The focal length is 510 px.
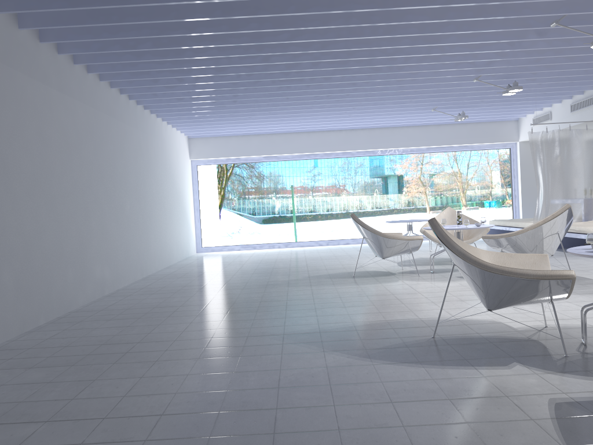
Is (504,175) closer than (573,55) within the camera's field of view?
No

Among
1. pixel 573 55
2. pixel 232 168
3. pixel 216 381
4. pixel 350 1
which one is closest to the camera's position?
pixel 216 381

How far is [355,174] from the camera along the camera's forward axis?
12.7 meters

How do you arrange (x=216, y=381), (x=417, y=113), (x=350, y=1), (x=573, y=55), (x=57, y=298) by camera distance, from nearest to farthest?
1. (x=216, y=381)
2. (x=350, y=1)
3. (x=57, y=298)
4. (x=573, y=55)
5. (x=417, y=113)

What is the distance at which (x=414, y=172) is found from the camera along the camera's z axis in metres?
12.7

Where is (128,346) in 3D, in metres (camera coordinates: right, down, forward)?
(-1.13, 0.83, 3.45)

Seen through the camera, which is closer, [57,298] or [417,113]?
[57,298]

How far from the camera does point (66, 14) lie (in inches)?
166

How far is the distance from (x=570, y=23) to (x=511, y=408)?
13.9 ft

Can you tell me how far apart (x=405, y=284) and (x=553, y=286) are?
8.99 ft

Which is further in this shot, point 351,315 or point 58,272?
point 58,272

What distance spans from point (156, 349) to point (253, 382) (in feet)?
3.35

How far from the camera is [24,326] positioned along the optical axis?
4.05 meters

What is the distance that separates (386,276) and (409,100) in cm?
361

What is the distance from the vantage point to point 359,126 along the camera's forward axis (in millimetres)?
10858

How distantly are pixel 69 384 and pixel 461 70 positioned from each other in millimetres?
5888

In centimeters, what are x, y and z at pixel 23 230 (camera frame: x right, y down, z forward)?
(-219, 7, 412)

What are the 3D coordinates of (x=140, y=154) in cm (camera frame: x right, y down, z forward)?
(-225, -98, 739)

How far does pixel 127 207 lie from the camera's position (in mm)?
6706

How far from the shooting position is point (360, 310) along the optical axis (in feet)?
13.7

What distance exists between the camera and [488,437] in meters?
1.86

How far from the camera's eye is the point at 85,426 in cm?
215

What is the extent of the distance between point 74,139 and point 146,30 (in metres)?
1.40
